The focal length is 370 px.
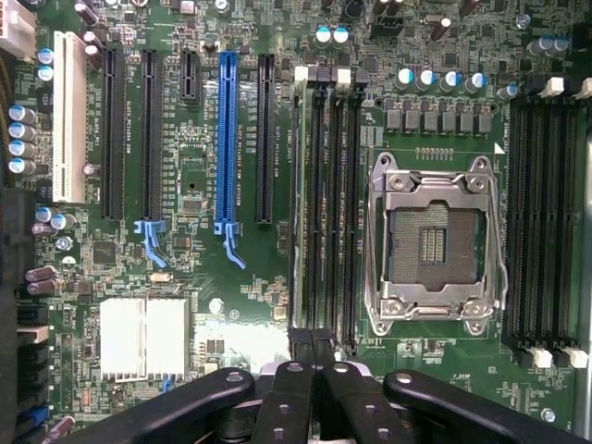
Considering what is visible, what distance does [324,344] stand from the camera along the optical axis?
13.6 centimetres

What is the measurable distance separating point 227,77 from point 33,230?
129 millimetres

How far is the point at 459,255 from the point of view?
0.208m

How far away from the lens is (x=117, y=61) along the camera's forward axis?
19.1 cm

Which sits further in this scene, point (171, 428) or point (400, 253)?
point (400, 253)

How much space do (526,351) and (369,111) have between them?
0.161 meters

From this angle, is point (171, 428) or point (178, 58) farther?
point (178, 58)

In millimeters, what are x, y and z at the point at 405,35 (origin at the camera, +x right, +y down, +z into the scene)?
(63, -109, 206)

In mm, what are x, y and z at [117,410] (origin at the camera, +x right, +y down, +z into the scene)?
(-101, 104, 204)

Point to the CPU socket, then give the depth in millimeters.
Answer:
[433,241], 207 millimeters

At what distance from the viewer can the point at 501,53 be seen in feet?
0.687

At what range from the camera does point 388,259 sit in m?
0.206

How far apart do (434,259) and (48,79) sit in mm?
231

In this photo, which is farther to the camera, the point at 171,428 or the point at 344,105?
the point at 344,105

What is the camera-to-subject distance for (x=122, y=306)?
0.194 metres

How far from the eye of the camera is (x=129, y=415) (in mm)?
81

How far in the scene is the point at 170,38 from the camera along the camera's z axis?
0.200m

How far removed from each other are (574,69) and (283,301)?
21.8 centimetres
